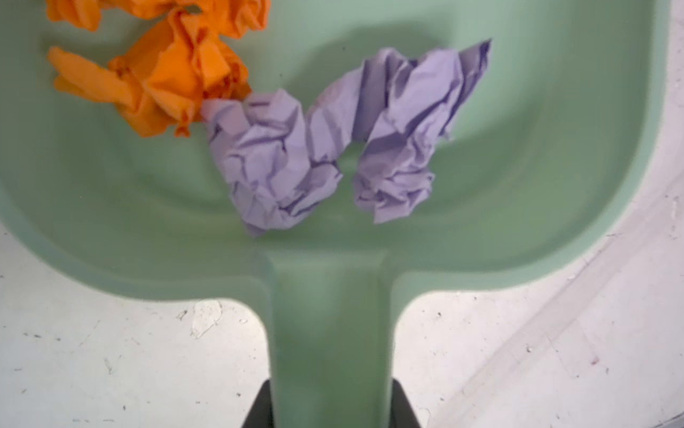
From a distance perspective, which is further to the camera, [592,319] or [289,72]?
[592,319]

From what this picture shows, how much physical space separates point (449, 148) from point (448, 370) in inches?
5.22

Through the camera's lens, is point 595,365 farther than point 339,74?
Yes

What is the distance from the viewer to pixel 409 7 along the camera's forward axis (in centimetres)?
9.2

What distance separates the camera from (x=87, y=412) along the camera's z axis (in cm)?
16.2

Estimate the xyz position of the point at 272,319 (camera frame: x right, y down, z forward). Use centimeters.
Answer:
(-1.4, 1.9, 7.2)

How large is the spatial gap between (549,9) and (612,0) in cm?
1.4

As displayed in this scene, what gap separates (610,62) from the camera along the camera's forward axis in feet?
0.268

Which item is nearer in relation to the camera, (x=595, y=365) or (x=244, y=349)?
(x=244, y=349)

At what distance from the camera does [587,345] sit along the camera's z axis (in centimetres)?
20.5

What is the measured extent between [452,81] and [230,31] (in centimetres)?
5.7

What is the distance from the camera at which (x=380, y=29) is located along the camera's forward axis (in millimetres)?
93

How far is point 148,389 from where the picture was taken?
16.4cm

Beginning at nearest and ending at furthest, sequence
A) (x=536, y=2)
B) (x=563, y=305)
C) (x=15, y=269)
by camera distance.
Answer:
(x=536, y=2), (x=15, y=269), (x=563, y=305)

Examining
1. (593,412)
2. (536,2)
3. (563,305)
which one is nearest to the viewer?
(536,2)

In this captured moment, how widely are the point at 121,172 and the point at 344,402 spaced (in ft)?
0.251

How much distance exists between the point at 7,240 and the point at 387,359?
0.155m

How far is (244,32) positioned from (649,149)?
93mm

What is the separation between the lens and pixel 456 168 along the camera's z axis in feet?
0.334

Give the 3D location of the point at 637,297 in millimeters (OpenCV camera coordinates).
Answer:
(163, 42, 204)

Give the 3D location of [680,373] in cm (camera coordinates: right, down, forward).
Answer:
(20.3, 8.9, 22.4)

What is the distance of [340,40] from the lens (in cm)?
9.2

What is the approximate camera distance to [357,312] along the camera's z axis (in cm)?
7.8
